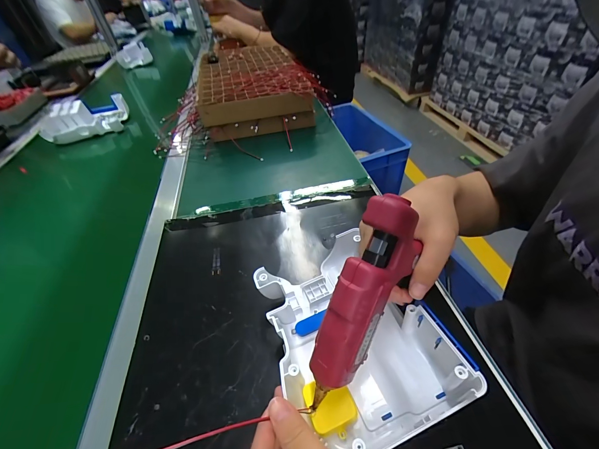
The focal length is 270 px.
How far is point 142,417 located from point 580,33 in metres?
1.895

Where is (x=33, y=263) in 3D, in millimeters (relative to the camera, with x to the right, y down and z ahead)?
(-836, 121, 844)

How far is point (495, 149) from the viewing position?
1678 mm

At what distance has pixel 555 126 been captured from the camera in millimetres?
281

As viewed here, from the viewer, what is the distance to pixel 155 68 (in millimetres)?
1229

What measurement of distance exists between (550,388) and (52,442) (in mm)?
1281

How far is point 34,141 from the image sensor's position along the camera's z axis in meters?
0.751

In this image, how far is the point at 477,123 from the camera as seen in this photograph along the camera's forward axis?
5.653ft

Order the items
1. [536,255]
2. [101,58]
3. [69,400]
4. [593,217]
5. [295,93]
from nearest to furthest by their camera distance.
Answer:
[593,217]
[536,255]
[295,93]
[69,400]
[101,58]

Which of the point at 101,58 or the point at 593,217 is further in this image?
the point at 101,58

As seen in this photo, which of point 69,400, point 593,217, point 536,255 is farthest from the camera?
point 69,400

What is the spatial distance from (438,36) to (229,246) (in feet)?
7.690

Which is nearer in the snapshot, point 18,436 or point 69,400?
point 18,436

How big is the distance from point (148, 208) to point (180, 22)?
153.6 cm

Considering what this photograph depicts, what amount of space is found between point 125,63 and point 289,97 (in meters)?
1.081

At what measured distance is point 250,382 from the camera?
0.266m

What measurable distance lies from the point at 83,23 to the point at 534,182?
2.791 metres

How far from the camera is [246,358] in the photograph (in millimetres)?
282

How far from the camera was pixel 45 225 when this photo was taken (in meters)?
0.847

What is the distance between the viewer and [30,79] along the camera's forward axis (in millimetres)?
976

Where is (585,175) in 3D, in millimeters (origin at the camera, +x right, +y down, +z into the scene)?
(251, -43, 235)

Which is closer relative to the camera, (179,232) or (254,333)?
(254,333)

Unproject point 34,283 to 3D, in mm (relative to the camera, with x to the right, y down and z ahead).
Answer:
(-842, 189, 856)
